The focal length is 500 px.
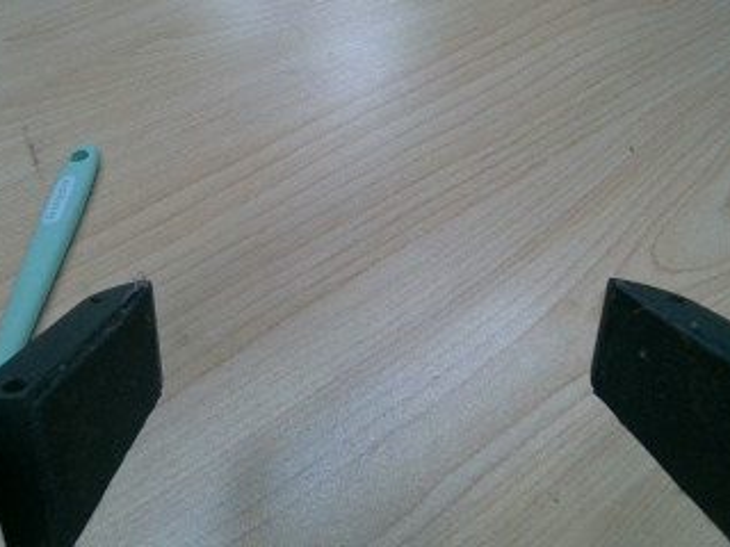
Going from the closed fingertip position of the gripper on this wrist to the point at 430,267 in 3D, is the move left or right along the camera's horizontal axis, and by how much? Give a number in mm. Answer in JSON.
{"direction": "right", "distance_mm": 22}

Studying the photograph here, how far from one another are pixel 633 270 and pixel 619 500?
2.97 inches

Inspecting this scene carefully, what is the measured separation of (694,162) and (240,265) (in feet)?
0.579

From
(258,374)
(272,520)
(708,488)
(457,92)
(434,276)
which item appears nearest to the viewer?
(708,488)

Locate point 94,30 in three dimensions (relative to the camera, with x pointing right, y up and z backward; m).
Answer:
(-0.145, 0.131, -0.253)

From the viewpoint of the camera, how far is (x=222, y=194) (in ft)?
0.622

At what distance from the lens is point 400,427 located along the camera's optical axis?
0.142 meters

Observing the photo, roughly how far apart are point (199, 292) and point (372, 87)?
124mm

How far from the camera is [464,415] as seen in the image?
0.144 meters

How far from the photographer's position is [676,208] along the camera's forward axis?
18.7 cm

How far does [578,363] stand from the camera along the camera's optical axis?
15.3cm

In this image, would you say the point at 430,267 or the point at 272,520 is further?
the point at 430,267

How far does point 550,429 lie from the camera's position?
14.3 centimetres

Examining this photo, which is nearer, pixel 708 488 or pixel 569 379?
pixel 708 488

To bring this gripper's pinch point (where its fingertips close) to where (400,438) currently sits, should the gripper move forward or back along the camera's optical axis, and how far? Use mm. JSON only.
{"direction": "forward", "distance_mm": 26}

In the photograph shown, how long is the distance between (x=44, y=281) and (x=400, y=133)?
0.481 ft

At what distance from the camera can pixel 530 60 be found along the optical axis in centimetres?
23.5

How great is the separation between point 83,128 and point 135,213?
0.202 feet

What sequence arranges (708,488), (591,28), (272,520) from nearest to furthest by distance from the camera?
1. (708,488)
2. (272,520)
3. (591,28)

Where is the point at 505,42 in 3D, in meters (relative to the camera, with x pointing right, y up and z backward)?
(0.067, 0.111, -0.244)

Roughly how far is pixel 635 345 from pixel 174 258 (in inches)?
5.64

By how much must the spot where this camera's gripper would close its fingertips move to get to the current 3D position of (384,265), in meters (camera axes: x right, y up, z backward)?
(0.007, 0.010, -0.058)

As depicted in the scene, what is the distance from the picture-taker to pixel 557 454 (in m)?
0.139

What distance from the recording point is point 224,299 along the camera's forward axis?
16.4 centimetres

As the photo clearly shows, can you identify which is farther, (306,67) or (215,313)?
(306,67)

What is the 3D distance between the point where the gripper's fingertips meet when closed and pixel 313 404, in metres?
0.046

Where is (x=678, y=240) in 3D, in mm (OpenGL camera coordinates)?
(107, 11, -179)
